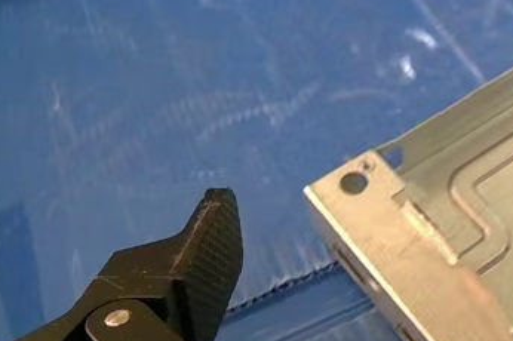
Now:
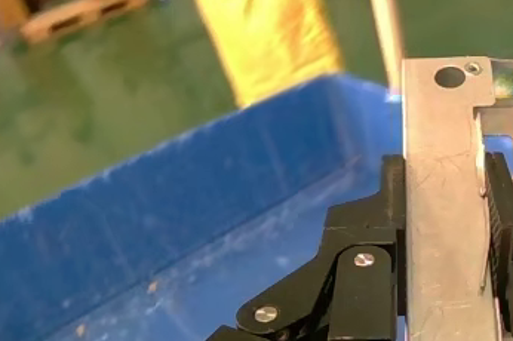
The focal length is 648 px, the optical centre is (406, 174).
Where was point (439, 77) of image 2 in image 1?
moved
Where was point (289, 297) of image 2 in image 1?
on the gripper
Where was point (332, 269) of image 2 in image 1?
on the gripper
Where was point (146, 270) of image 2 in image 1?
out of view
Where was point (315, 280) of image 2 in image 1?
on the gripper
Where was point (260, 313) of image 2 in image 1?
on the gripper
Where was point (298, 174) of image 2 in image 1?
out of view
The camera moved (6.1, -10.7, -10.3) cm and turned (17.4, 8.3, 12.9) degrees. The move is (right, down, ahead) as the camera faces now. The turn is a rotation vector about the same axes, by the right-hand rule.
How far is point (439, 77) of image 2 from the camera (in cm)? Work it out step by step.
Match in image 1: it moved, so can't triangulate
Estimated depth ≈ 18.6 cm
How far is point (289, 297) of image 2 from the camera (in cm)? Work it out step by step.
Match in image 1: it moves with the camera, so can't triangulate
Estimated depth ≈ 11.2 cm
